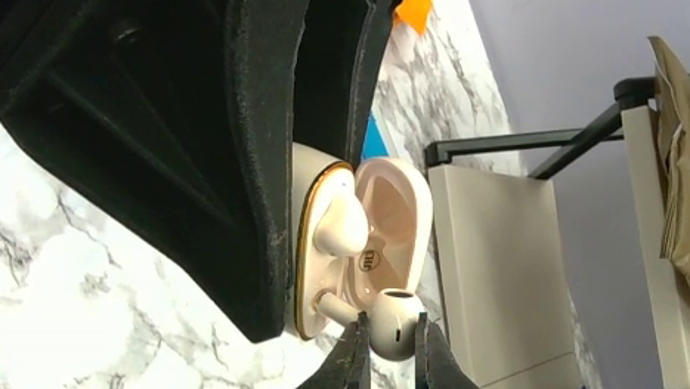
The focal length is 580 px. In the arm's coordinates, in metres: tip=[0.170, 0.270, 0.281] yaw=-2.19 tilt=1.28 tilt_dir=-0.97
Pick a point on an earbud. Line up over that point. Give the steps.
Earbud: at (342, 234)
Where the gripper would land: (38, 372)
Error right in the picture ~ -0.020 m (measured parallel to the ground, though from here the point appears right of the landing spot)
Error up in the picture ~ 0.021 m
Picture right, in the arm's axes = (cos(yaw), sin(yaw)) = (cos(-2.19), sin(-2.19)) = (-0.580, -0.814)
Picture up, in the arm's axes = (-sin(yaw), cos(yaw)) = (0.814, -0.580)
Move = error right * picture right + error up * picture up = -0.020 * (-0.580, -0.814) + 0.021 * (0.814, -0.580) = (0.029, 0.004) m
Goal = tip + move = (0.170, 0.270) + (0.029, 0.004) = (0.199, 0.274) m
Distance to move = sqrt(0.029**2 + 0.004**2) = 0.029 m
Lined up before the move (within 0.02 m)? 0.029 >= 0.02, so no
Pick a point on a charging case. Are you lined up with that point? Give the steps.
Charging case: at (393, 193)
Where the gripper would land: (38, 372)
Error right in the picture ~ -0.006 m (measured parallel to the ground, though from here the point appears right of the landing spot)
Error up in the picture ~ 0.035 m
Picture right, in the arm's axes = (cos(yaw), sin(yaw)) = (cos(-2.19), sin(-2.19)) = (-0.580, -0.814)
Picture up, in the arm's axes = (-sin(yaw), cos(yaw)) = (0.814, -0.580)
Move = error right * picture right + error up * picture up = -0.006 * (-0.580, -0.814) + 0.035 * (0.814, -0.580) = (0.032, -0.015) m
Goal = tip + move = (0.170, 0.270) + (0.032, -0.015) = (0.202, 0.255) m
Distance to move = sqrt(0.032**2 + (-0.015)**2) = 0.035 m
Lined up (within 0.02 m)? 0.035 >= 0.02, so no
